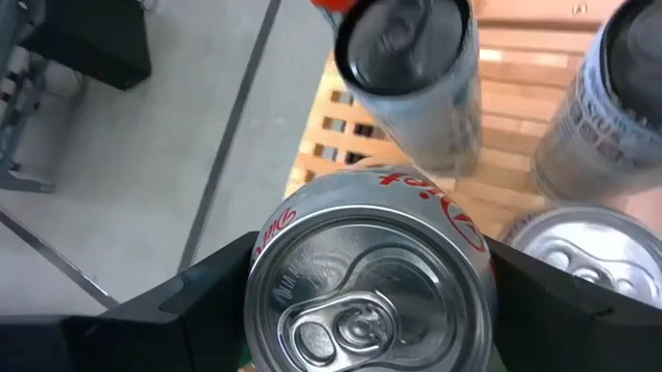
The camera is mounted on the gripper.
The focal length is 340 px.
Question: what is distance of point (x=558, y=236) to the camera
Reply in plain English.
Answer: The camera is separated from point (x=558, y=236) by 0.12 m.

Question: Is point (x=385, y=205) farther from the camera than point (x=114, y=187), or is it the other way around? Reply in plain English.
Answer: Of the pair point (x=385, y=205) and point (x=114, y=187), the one farther out is point (x=114, y=187).

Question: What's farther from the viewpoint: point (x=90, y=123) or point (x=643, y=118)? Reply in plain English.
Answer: Comparing how far point (x=90, y=123) and point (x=643, y=118) are from the camera, the farther is point (x=90, y=123).

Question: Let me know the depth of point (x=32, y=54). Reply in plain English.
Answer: In this image, the depth of point (x=32, y=54) is roughly 2.08 m.

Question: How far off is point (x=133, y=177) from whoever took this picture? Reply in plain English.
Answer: The camera sees point (x=133, y=177) at a depth of 1.90 m.

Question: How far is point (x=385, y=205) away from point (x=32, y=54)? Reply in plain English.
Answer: Measured in 3D, the distance from point (x=385, y=205) to point (x=32, y=54) is 2.89 m.

